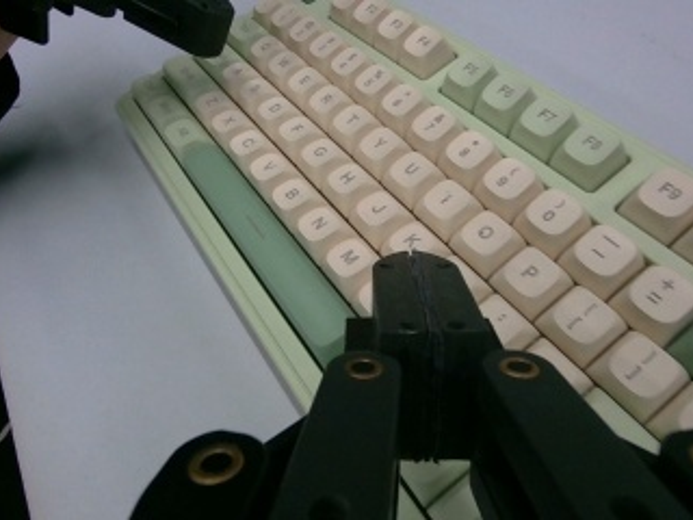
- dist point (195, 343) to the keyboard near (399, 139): 11.0 centimetres
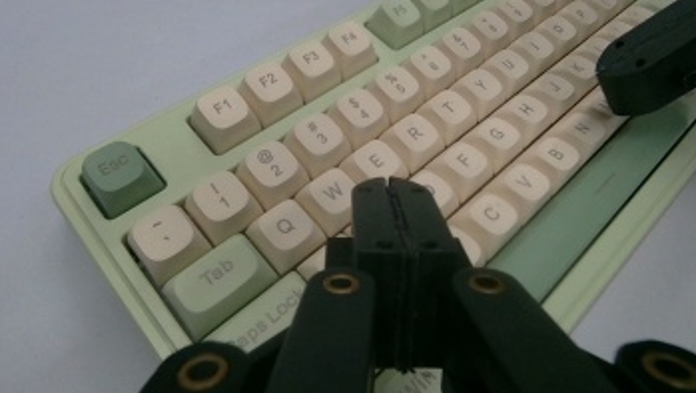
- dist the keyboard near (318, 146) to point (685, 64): 11.8 centimetres
